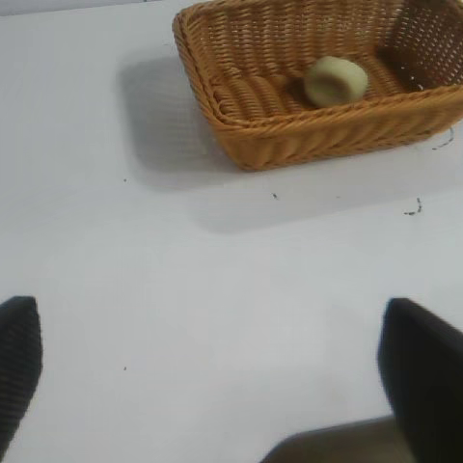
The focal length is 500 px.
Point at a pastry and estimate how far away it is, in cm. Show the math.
Position in the image: (334, 79)
Endpoints: (304, 85), (367, 75)
Size in pixels = sqrt((367 - 304)^2 + (85 - 75)^2) = 64 px
Physical size: about 5.8 cm
Distance = focal length * physical size / size in pixels = 500 * 5.8 / 64 = 45.3 cm
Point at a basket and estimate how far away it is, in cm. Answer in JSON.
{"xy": [324, 135], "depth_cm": 40.3}
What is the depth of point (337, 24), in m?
0.514
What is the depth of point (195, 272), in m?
0.386
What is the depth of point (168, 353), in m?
0.348
